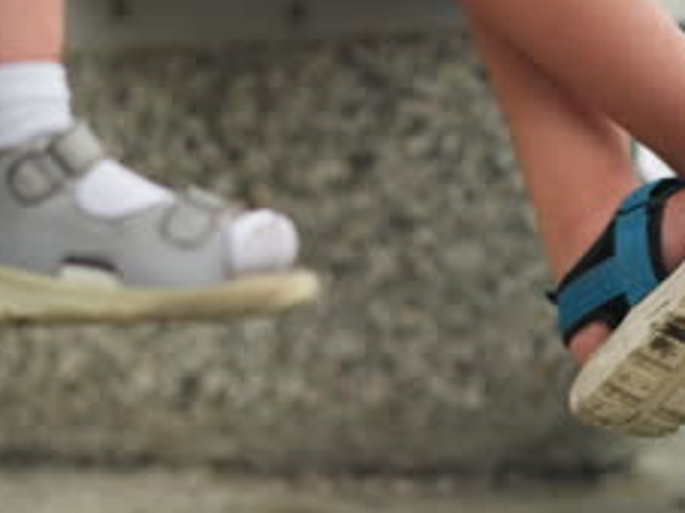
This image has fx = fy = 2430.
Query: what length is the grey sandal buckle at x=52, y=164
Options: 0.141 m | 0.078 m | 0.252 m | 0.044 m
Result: 0.044 m
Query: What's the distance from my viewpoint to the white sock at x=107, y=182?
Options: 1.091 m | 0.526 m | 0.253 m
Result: 1.091 m
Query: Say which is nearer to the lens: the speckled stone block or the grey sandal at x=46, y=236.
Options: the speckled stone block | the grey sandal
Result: the grey sandal
